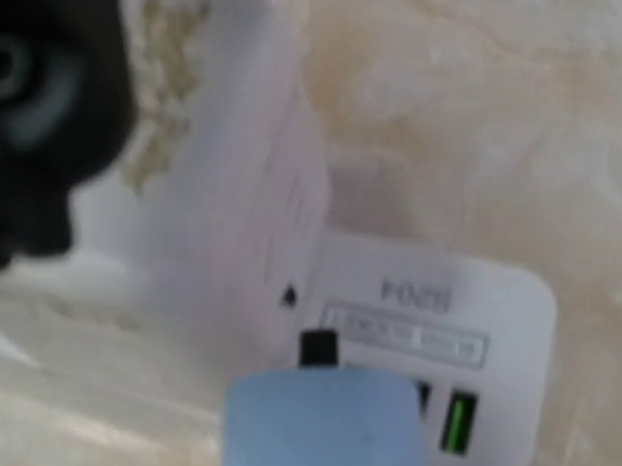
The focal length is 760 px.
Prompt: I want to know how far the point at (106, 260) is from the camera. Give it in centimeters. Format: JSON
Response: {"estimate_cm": 9.7}

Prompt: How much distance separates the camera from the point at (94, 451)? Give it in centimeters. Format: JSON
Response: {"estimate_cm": 17.6}

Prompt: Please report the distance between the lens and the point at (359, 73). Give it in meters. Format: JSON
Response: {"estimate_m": 0.235}

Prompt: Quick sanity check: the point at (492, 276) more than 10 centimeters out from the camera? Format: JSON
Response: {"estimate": true}

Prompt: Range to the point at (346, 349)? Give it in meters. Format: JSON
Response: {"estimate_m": 0.152}

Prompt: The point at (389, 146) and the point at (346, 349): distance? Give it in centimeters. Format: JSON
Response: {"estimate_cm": 8.3}

